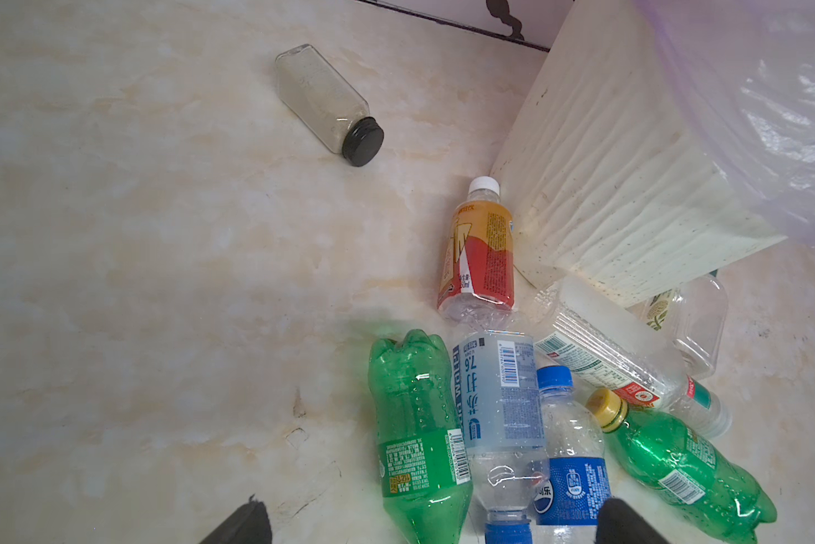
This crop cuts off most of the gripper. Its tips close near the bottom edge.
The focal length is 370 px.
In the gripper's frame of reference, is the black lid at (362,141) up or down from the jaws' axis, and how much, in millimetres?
For the arm to point straight at the black lid at (362,141), its up/down shift in gripper coordinates is 68 millimetres up.
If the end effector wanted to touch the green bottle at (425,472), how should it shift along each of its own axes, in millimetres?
Move 1 millimetre to the left, 92 millimetres down and 98 millimetres forward.
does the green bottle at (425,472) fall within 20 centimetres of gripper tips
Yes.
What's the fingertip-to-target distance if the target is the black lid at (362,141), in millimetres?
Something like 319 millimetres.
